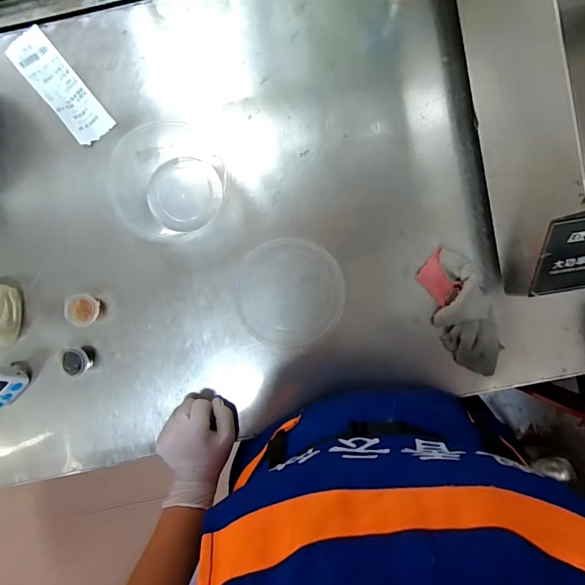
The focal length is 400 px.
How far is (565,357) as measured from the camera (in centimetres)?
54.6

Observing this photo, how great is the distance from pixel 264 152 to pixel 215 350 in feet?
0.911

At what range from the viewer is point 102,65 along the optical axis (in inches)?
21.92

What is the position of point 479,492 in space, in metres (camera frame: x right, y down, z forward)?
(0.108, 0.115, 0.232)

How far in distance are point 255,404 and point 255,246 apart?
21.7 centimetres

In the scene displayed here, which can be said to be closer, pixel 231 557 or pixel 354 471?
pixel 231 557

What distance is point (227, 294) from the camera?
1.771 ft

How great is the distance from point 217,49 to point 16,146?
333 mm

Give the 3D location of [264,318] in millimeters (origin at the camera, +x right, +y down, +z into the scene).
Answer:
(-37, 35, 544)

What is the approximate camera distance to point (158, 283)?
21.51 inches

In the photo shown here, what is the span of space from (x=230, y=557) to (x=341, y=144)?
0.479 metres

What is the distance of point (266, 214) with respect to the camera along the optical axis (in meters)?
0.539

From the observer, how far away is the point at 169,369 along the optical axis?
0.547 meters

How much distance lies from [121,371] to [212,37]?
477 millimetres

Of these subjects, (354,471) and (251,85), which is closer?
(354,471)

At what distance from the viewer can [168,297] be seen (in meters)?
0.547

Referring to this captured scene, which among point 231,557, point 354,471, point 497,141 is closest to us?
point 231,557

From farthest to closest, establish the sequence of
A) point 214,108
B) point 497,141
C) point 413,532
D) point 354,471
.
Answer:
point 214,108, point 497,141, point 354,471, point 413,532

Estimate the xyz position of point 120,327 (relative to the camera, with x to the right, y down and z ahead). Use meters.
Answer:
(-0.236, 0.048, 0.555)

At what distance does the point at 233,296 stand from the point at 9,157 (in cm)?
40.8

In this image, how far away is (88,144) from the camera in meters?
0.552

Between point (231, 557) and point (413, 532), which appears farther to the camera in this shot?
point (231, 557)

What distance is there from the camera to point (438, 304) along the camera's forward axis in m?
0.534
